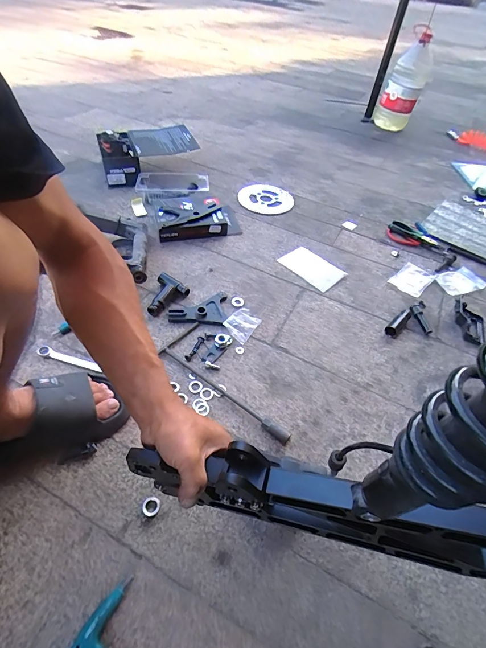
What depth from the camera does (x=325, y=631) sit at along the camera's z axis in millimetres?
403

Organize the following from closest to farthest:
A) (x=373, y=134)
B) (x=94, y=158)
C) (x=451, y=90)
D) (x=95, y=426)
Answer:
(x=95, y=426), (x=94, y=158), (x=373, y=134), (x=451, y=90)

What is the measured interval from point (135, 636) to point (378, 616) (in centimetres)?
29.0

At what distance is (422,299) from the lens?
2.590 ft

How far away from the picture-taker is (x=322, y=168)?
1199 mm

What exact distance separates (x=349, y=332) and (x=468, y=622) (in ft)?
1.52

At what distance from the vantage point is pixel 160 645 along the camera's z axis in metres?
0.39

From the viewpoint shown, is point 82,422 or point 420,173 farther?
point 420,173

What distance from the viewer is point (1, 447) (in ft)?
1.62

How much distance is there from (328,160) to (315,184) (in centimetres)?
20.8

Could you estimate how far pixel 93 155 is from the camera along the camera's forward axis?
110.8cm

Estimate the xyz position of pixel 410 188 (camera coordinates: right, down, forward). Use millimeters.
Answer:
(569, -462, 1153)

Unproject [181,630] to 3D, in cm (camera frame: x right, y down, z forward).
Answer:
(-7.2, 35.8, 39.6)

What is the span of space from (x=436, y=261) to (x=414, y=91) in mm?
944

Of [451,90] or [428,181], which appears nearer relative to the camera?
[428,181]

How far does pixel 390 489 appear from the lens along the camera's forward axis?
20.7 centimetres

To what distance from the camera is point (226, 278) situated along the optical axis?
2.581ft

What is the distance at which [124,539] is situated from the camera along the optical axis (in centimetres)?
44.6

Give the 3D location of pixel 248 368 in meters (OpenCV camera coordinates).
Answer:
(0.011, 0.084, 0.638)

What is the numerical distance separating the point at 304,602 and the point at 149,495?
24.0 centimetres

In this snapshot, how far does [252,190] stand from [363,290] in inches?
18.62

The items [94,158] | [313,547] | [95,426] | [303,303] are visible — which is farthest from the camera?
[94,158]

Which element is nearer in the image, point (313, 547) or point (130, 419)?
point (313, 547)
